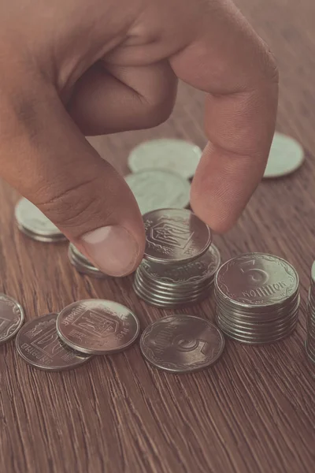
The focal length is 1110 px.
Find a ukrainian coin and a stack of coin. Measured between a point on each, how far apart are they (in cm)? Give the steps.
Ukrainian coin: pixel (182, 344), depth ≈ 31.2 cm
Stack of coin: pixel (176, 259), depth ≈ 32.6 cm
Gap in the image plane ≈ 2.3 cm
Depth gap = 32.6 − 31.2 = 1.4 cm
Distance = √(gap in the image plane² + depth gap²) = √(2.3² + 1.4²) = 2.7 cm
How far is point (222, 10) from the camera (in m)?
0.29
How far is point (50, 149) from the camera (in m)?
0.27
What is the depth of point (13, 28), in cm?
26.8
